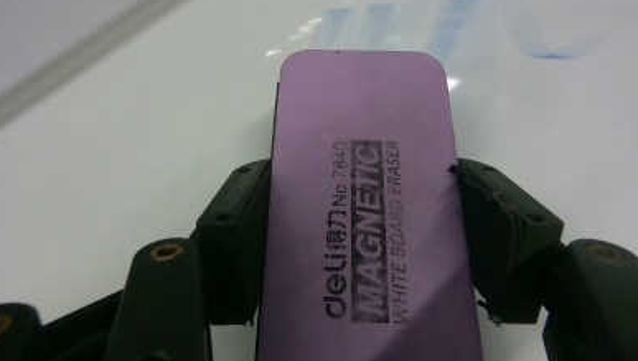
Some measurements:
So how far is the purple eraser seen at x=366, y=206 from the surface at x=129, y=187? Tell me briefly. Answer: Roughly 10.4 cm in a straight line.
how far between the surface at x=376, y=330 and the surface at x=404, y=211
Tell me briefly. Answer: About 2.7 cm, straight-line.
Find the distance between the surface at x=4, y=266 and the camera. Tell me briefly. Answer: Close to 13.9 cm.
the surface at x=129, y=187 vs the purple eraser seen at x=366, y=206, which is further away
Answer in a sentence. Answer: The more distant is the surface at x=129, y=187.
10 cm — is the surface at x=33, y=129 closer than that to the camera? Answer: No
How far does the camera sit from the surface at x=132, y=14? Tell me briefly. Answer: 17.7 cm or so.
